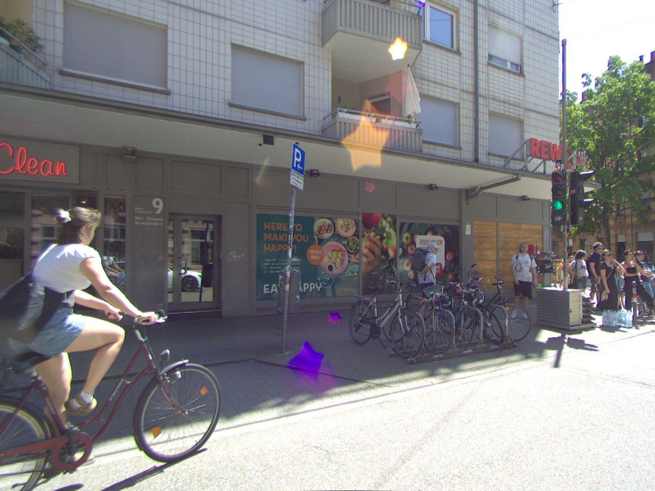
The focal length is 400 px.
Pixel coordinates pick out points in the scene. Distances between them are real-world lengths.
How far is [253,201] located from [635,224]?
3976 centimetres

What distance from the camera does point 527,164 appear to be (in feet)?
36.9

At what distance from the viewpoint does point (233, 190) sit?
9244 millimetres

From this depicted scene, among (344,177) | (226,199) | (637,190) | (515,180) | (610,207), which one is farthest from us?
(610,207)

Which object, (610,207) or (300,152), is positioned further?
(610,207)

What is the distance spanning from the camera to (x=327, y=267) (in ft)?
33.5

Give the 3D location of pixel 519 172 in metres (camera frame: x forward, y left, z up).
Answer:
(10.75, -5.26, 1.92)

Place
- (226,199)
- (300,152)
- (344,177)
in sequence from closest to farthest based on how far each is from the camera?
1. (300,152)
2. (226,199)
3. (344,177)

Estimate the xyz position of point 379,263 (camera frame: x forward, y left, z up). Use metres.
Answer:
(11.04, -1.44, -0.48)

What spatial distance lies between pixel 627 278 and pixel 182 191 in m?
10.5

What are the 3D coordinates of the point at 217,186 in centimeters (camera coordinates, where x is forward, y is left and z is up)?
(909, 241, 126)

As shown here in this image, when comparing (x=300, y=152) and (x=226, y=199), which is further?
(x=226, y=199)

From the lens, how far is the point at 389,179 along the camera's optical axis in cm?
1121

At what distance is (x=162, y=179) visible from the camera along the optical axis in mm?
8604

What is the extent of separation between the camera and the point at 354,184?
10642mm

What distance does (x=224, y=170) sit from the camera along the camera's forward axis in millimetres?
9149

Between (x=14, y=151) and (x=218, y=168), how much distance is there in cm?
350

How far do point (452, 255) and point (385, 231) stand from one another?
2.62 meters

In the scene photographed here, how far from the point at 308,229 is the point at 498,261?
6967mm

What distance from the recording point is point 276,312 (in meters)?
9.56

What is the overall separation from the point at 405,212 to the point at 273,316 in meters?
4.77

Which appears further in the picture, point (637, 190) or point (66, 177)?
point (637, 190)

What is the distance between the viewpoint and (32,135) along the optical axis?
7.61 meters
